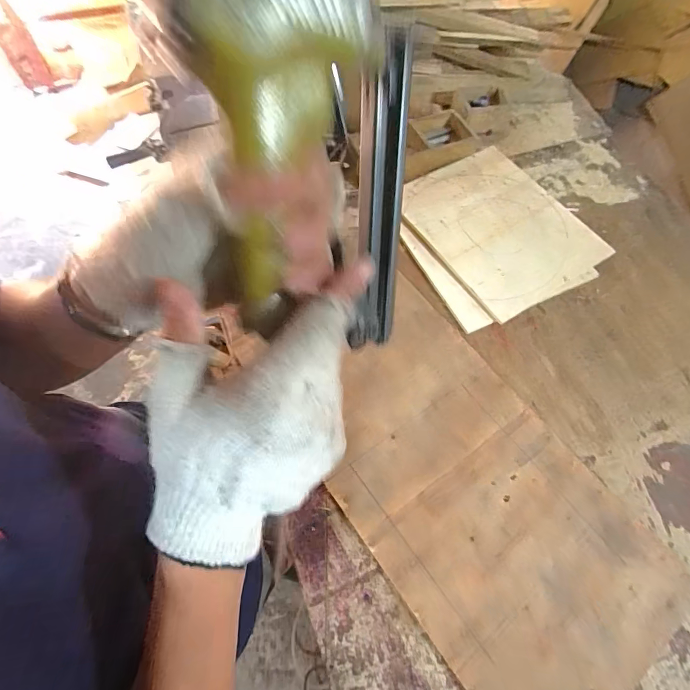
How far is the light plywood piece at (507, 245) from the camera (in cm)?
84.3
